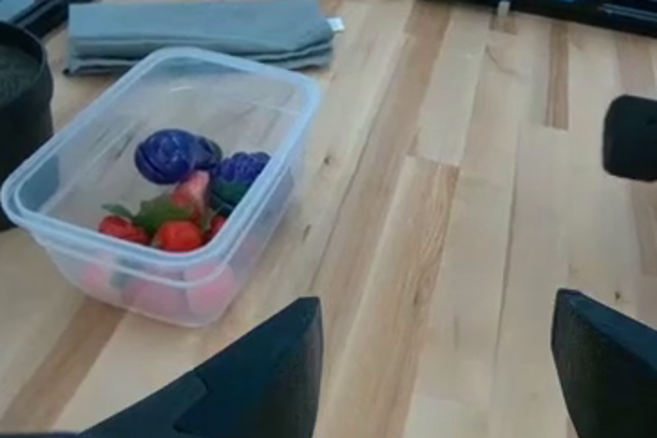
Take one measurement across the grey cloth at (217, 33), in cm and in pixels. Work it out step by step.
Real size ≈ 23.2 cm
Edges: (68, 37), (332, 30)
Size in the image = sqrt((332 - 68)^2 + (37 - 30)^2) = 264 px
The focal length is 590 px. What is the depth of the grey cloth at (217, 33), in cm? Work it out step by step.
Distance = focal length * real size / size in the image = 590 * 23.2 / 264 = 51.8 cm
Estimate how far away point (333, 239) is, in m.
0.41
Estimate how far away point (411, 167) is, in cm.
46.6
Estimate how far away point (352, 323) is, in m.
0.36
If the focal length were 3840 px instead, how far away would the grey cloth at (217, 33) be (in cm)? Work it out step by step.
Distance = focal length * real size / size in the image = 3840 * 23.2 / 264 = 337.5 cm
